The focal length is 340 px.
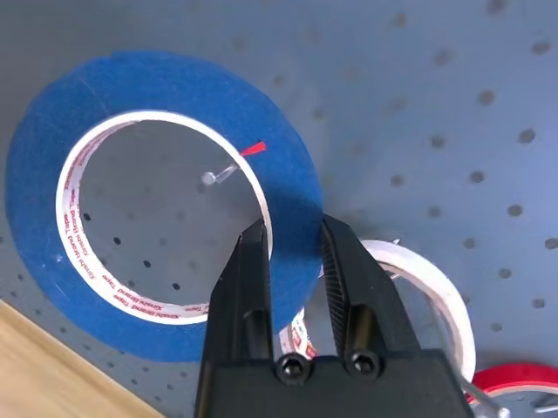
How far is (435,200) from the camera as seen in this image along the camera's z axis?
199mm

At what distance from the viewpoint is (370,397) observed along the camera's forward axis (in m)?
0.06

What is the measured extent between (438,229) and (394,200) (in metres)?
0.03

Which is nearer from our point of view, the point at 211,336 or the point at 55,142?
the point at 211,336

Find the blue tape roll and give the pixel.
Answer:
[105, 131]

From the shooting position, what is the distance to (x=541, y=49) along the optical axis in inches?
6.23

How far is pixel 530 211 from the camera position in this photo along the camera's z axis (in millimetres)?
188

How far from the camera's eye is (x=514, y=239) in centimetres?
19.6

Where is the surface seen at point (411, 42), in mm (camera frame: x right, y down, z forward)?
(67, -81, 166)

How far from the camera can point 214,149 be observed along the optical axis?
218mm

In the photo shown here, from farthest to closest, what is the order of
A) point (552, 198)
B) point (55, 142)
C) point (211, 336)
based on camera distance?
point (552, 198) > point (55, 142) > point (211, 336)

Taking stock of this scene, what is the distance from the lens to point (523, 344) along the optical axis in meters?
0.23

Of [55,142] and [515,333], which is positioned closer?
[55,142]

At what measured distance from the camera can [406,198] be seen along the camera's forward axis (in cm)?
20.3

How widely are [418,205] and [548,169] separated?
0.07 m

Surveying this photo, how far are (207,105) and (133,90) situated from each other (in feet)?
0.09

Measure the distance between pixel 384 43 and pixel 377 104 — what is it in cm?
3.0

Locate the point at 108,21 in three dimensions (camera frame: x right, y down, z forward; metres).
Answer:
(-0.095, -0.108, 0.195)
